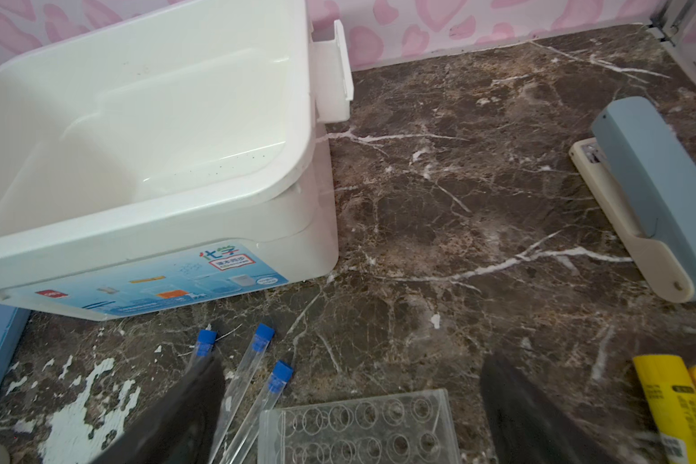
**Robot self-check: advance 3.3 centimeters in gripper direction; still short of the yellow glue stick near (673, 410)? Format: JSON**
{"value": true}

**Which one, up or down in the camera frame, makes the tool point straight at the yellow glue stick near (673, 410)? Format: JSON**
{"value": "down"}

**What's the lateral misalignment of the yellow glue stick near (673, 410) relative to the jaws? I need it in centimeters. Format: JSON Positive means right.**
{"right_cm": 19.8}

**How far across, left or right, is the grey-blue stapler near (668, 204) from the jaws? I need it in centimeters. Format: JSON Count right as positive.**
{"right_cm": 22.8}

